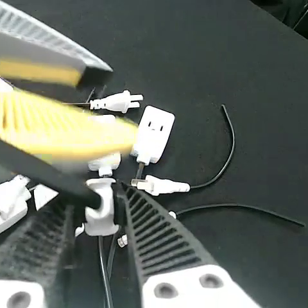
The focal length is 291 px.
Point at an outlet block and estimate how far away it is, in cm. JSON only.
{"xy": [153, 130], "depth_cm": 26.9}
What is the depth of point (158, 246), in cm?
9.3
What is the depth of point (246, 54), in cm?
36.7
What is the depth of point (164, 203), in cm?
25.8
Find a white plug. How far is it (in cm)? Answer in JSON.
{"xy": [107, 213], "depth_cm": 12.3}
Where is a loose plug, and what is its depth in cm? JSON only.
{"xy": [117, 101], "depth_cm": 27.7}
